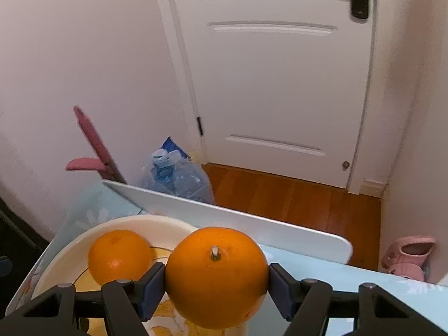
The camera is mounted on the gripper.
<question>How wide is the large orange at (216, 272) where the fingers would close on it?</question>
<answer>about 4.9 centimetres</answer>
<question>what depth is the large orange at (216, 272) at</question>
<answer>about 11.8 centimetres</answer>
